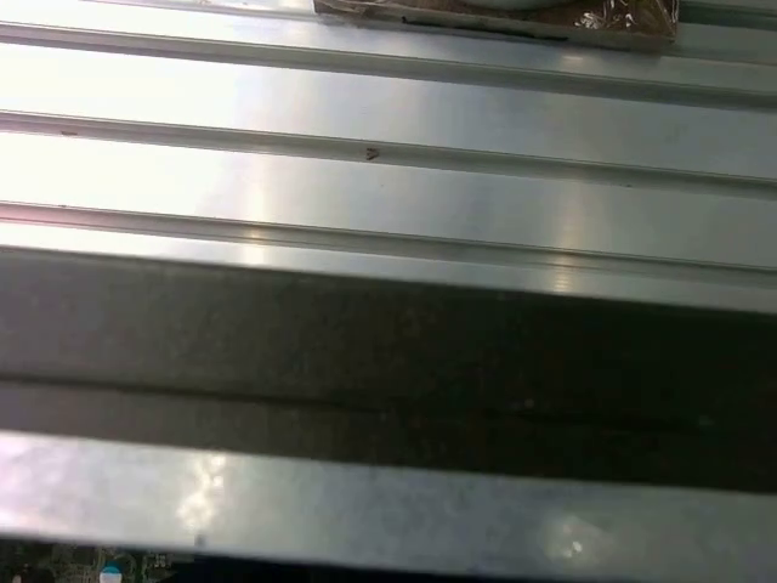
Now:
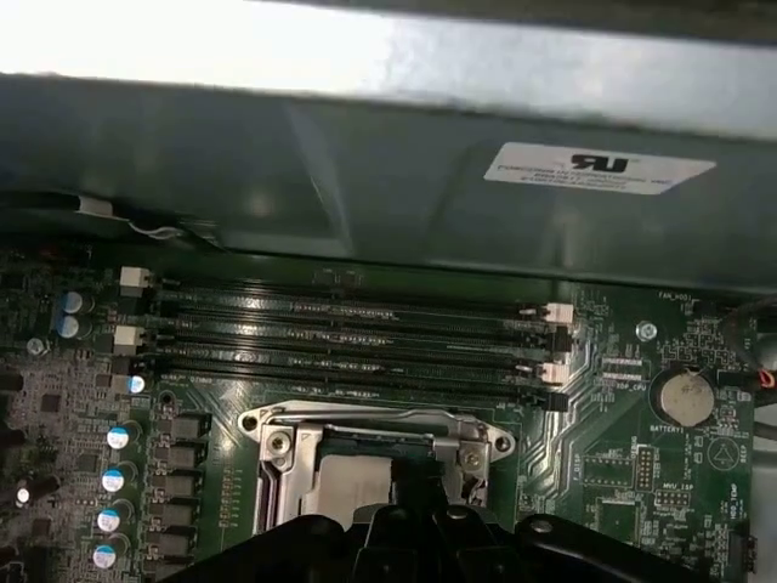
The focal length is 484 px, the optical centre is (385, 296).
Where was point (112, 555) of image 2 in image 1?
out of view
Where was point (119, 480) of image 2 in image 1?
[116, 577]
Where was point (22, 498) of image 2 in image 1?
out of view
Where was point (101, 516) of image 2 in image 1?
out of view
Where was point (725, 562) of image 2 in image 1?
out of view
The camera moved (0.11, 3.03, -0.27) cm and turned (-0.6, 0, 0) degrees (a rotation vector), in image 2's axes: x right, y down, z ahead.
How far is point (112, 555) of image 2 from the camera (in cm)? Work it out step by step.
In image 1: out of view, so can't triangulate
Depth: about 16.6 cm
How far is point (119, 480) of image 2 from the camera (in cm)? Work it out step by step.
In image 1: (116, 577)
Lens distortion: small
Without the rotation = (116, 577) rotated by (0.6, 0, 0) degrees = (118, 570)
Disparity in y = 570 - 480 = 90 px
Pixels from centre = 570 - 296 = 274 px
Depth = (focal length * move down - pixels from centre * move ahead) / disparity = (484 * 3.03 - 274 * (-0.27)) / 90 = (1466.52 - (-73.98)) / 90 = 1540.5 / 90 = 17.1 cm
